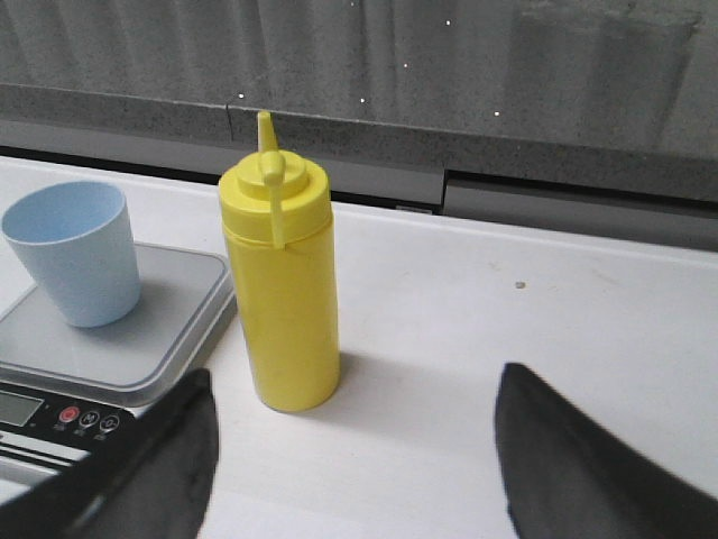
Query: Looking at the bottle at <277, 219>, how wide is it in cm?
Result: 6 centimeters
